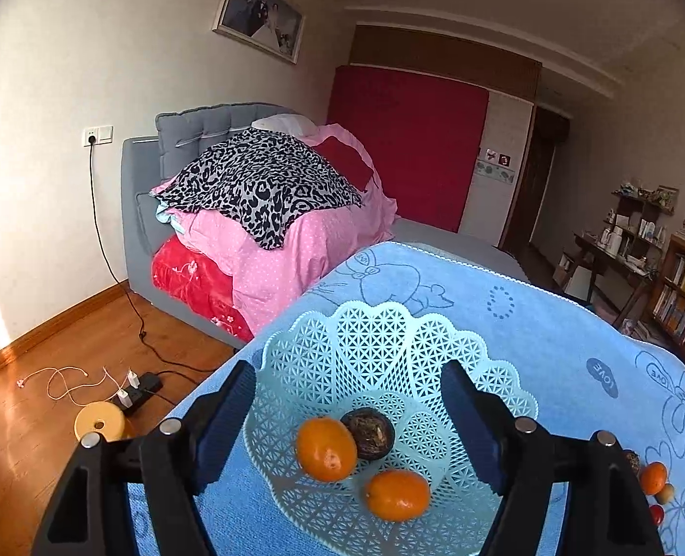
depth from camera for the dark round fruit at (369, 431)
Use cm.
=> Around 18.6 centimeters
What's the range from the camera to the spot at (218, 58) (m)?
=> Around 1.503 meters
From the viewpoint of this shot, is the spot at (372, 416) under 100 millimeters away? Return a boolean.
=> False
